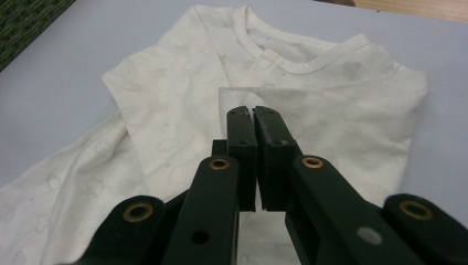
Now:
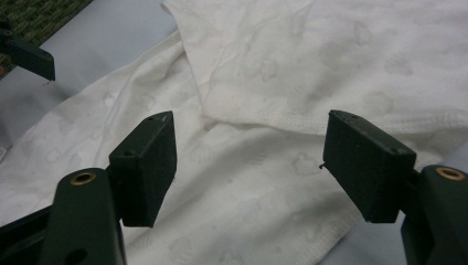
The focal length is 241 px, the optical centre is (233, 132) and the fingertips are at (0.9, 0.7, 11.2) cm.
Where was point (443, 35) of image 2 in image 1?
[363, 134]
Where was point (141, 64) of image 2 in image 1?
[85, 148]
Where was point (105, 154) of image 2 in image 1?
[52, 255]
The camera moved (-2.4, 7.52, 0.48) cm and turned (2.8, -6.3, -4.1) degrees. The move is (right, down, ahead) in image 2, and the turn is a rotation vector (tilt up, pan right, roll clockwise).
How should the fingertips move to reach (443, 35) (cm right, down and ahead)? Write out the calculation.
Same point in image 1: (363, 134)
Lens distortion: small
With the camera's turn undone = (363, 134) rotated by (-2.8, 6.3, 4.1) degrees = (399, 157)
Parallax in y = 157 - 35 = 122 px
Pixels from centre = 157 - 132 = 25 px
Depth = (focal length × move down - pixels from centre × move ahead) / parallax = (241 × 7.52 - 25 × 0.48) / 122 = (1812.32 - 12) / 122 = 1800.32 / 122 = 14.8 cm
Right of the camera = (x - centre x) × depth / focal length = (443 - 233) × 14.8 / 241 = 12.9 cm
Down from the camera = (y - centre y) × depth / focal length = (35 - 132) × 14.8 / 241 = -6.0 cm
From the fingertips = (right, down, depth) - fingertips = (12.9, -6.0, 14.8) - (0.9, 0.7, 11.2) = (12.0, -6.7, 3.6) cm
Between the fingers? no
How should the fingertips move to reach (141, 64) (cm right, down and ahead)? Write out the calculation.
Same point in image 1: (85, 148)
Lens distortion: small
With the camera's turn undone = (85, 148) rotated by (-2.8, 6.3, 4.1) degrees = (118, 149)
Parallax in y = 149 - 64 = 85 px
Pixels from centre = 149 - 132 = 17 px
Depth = (focal length × move down - pixels from centre × move ahead) / parallax = (241 × 7.52 - 17 × 0.48) / 85 = (1812.32 - 8.16) / 85 = 1804.16 / 85 = 21.2 cm
Right of the camera = (x - centre x) × depth / focal length = (141 - 233) × 21.2 / 241 = -8.1 cm
Down from the camera = (y - centre y) × depth / focal length = (64 - 132) × 21.2 / 241 = -6.0 cm
From the fingertips = (right, down, depth) - fingertips = (-8.1, -6.0, 21.2) - (0.9, 0.7, 11.2) = (-9.0, -6.7, 10.0) cm
Between the fingers? no
